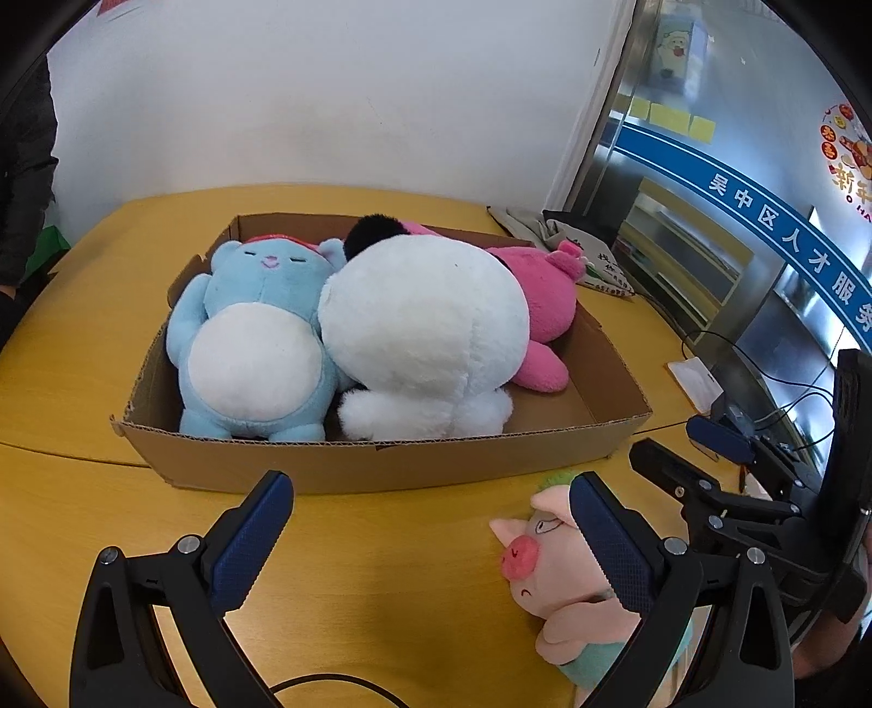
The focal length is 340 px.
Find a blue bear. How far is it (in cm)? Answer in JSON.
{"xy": [254, 349], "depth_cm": 20.0}
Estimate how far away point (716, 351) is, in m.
0.569
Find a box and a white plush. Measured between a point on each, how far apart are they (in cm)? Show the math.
Box: pixel (382, 469), depth ~ 21.7 cm
White plush: pixel (425, 338), depth ~ 20.1 cm
Gap in the image plane ~ 9.0 cm
Depth gap = 21.7 - 20.1 = 1.6 cm
Total distance = sqrt(gap in the image plane**2 + depth gap**2) = sqrt(9.0**2 + 1.6**2) = 9.1 cm
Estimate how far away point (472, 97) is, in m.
0.647
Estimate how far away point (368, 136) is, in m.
0.686
